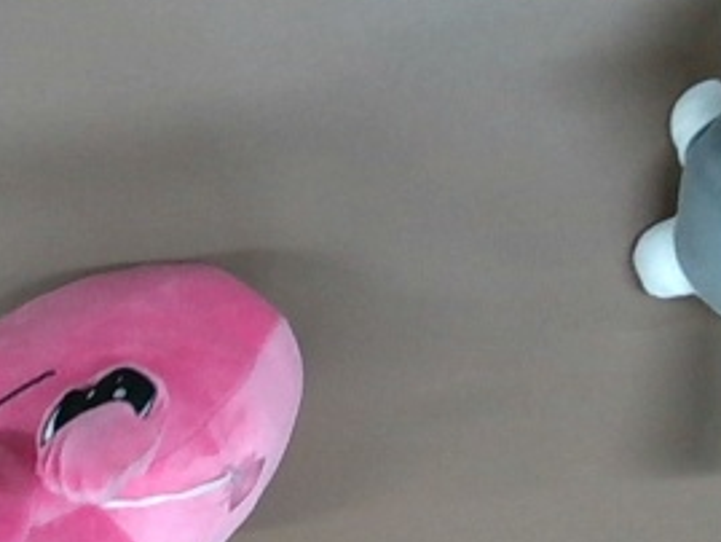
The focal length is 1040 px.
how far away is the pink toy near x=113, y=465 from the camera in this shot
0.360 m

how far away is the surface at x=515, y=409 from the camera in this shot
0.571 m

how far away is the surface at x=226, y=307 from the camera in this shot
0.465 m

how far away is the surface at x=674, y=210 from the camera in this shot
0.549 m

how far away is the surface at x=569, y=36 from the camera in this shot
0.525 m

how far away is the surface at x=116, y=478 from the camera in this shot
0.361 m

